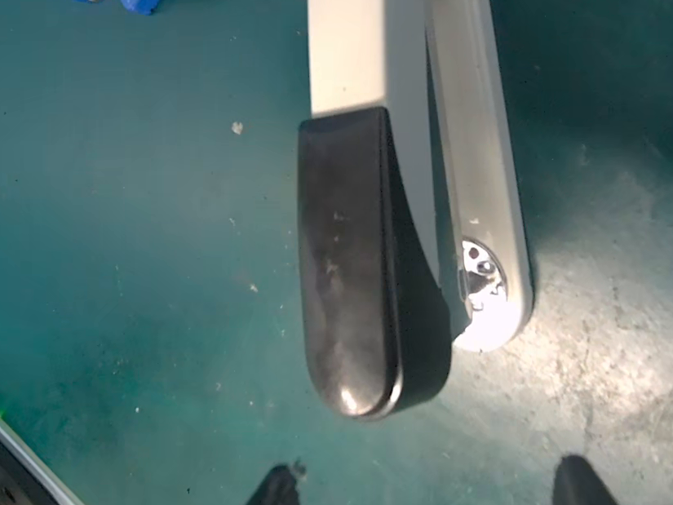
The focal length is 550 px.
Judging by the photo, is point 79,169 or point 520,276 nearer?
point 520,276

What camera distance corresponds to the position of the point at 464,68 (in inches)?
5.87

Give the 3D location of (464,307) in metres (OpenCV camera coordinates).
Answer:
(0.041, 0.015, 0.168)

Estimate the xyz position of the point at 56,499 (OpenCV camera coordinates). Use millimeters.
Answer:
(-180, 150, 420)

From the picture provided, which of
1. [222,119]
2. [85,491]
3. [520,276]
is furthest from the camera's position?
[85,491]

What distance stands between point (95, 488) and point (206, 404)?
0.465 ft

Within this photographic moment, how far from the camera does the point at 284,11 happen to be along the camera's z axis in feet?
0.64

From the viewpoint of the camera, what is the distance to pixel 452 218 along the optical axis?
0.542 feet

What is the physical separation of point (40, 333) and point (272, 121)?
24.7 cm

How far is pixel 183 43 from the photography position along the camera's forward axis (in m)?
0.23

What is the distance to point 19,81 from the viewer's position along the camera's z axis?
324 millimetres

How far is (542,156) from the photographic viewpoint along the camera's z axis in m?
0.15

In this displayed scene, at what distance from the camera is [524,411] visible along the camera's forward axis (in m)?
0.17

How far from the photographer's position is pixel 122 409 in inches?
13.25

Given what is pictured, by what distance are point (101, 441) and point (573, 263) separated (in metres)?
0.31

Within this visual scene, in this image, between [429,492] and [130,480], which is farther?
[130,480]

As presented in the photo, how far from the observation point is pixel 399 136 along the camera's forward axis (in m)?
0.12

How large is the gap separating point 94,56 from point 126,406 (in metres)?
0.18

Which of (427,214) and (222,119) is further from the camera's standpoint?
(222,119)

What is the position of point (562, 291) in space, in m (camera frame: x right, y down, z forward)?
(0.067, 0.010, 0.155)

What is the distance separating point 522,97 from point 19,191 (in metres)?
0.32

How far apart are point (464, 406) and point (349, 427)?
0.181 feet

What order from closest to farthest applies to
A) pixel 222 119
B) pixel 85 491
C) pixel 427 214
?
pixel 427 214 < pixel 222 119 < pixel 85 491
